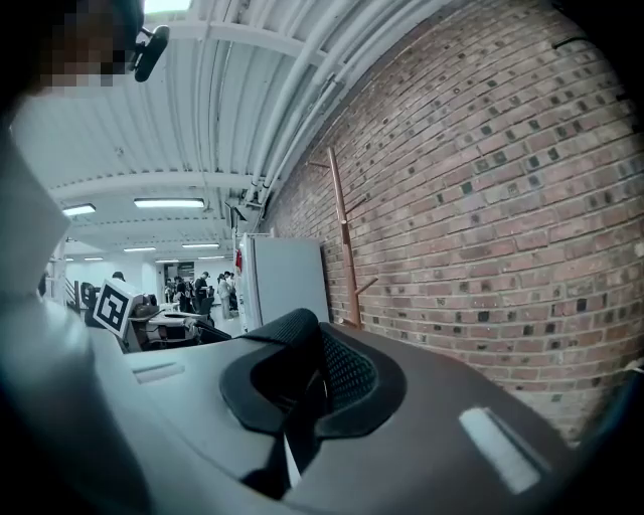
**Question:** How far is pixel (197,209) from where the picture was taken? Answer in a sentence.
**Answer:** Its depth is about 283 centimetres.

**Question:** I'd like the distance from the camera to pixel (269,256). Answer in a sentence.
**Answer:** It's about 92 centimetres away.

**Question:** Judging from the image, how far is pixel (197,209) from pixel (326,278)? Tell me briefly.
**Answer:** Around 355 centimetres.

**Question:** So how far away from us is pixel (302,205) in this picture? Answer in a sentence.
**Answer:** It's roughly 152 centimetres from the lens.

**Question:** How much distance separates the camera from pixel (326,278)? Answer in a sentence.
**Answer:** Pixel (326,278) sits about 121 centimetres away.

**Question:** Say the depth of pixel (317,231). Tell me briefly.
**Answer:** Depth: 129 centimetres.

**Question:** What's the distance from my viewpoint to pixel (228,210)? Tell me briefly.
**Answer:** Somewhere near 297 centimetres.

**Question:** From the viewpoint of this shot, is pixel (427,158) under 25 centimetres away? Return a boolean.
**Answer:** false

